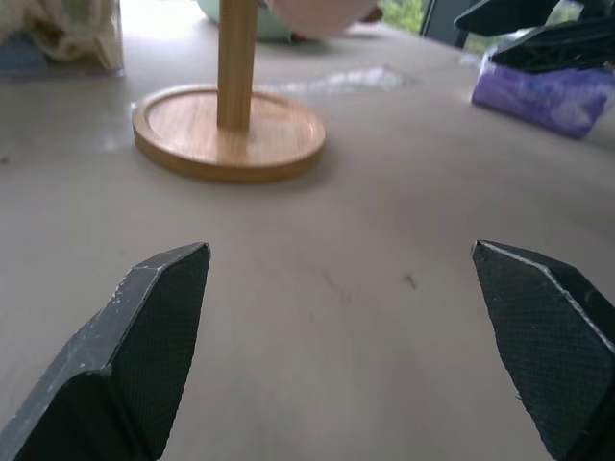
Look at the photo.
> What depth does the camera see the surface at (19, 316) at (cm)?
~12.5 centimetres
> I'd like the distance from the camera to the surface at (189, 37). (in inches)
~17.3 inches
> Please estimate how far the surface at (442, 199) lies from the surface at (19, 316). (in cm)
~22.2 centimetres
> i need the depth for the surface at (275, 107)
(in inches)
~11.8 inches
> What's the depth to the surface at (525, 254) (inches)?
~3.3 inches
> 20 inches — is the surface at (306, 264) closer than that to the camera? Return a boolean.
true
